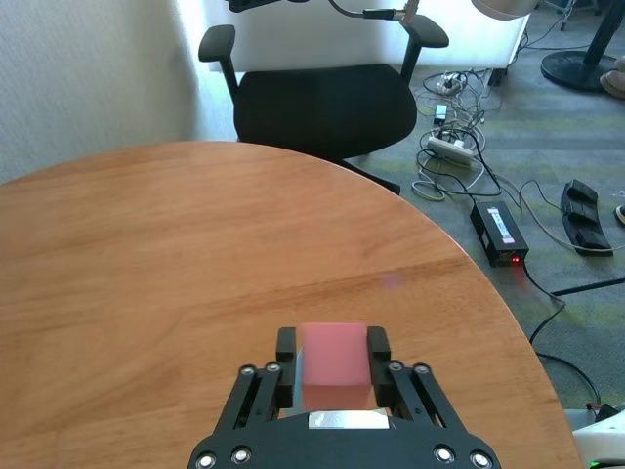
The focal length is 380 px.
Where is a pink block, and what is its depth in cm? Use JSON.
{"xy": [337, 375], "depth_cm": 15.8}
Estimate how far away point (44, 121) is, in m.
0.588
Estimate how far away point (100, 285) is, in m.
0.314
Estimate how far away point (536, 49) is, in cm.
230.8
